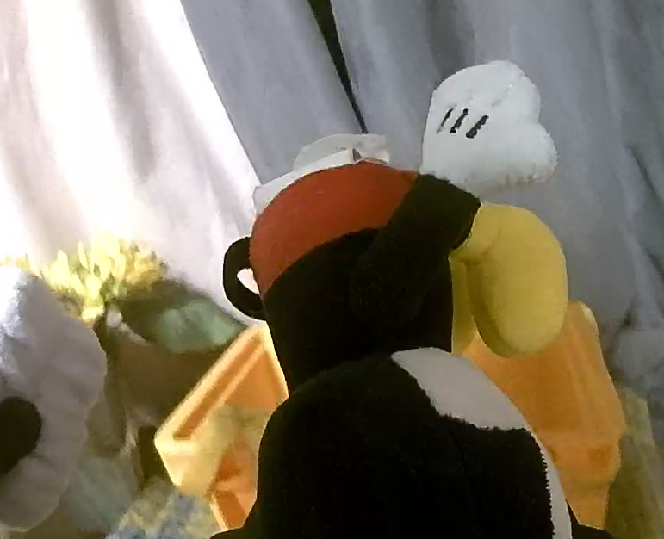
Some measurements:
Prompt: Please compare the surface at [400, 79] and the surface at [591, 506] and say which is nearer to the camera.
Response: I'd say the surface at [591, 506].

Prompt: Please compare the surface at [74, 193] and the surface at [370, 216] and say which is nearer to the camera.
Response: I'd say the surface at [370, 216].

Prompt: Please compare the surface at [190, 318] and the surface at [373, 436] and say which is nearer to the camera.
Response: I'd say the surface at [373, 436].

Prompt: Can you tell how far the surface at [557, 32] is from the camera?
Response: Its depth is about 0.328 m.

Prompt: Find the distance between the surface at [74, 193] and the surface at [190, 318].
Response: The distance is about 0.198 m.

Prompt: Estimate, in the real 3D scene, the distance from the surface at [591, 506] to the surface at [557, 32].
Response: Roughly 0.326 m in a straight line.

